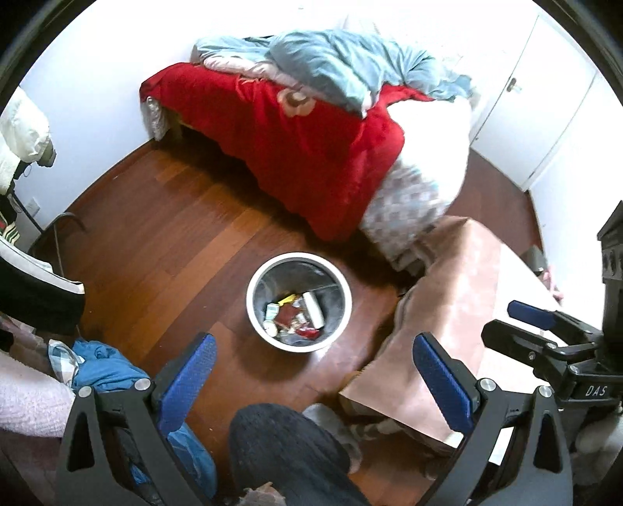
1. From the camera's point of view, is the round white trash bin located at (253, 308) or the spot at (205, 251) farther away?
the spot at (205, 251)
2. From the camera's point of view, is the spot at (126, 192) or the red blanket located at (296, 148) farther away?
the spot at (126, 192)
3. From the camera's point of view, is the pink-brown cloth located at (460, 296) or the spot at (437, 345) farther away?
the pink-brown cloth located at (460, 296)
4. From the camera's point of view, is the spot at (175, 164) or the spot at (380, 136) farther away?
the spot at (175, 164)
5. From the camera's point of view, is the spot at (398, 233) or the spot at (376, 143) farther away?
the spot at (398, 233)
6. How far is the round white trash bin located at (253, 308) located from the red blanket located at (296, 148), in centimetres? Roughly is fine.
51 cm
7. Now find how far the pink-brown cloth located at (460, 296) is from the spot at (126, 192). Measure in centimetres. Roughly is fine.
148 cm
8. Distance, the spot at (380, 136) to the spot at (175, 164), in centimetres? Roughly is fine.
109 cm
